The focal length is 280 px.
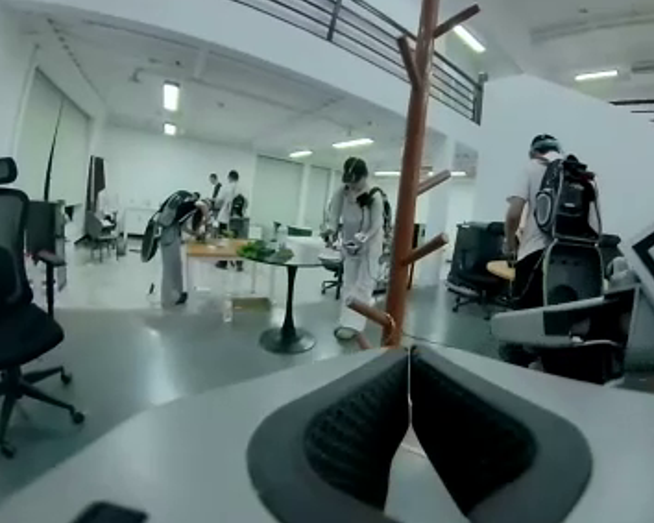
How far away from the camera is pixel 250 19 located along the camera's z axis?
230.9 cm

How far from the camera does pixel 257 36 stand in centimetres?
239.6

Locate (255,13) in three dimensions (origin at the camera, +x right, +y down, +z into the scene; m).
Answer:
(-0.917, -2.485, 2.311)

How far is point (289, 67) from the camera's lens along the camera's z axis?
2.638m

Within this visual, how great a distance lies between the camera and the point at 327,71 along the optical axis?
9.318 ft

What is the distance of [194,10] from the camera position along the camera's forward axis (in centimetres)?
204.8

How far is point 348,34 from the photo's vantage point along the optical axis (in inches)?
115.86

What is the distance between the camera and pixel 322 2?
104.93 inches

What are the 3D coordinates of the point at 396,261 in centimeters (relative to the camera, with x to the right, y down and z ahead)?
(11.2, 0.2, 44.9)

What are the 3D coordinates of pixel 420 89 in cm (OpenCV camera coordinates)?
(14.6, -29.2, 39.8)

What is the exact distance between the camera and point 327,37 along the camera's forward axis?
2806 millimetres

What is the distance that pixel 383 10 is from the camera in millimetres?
3012
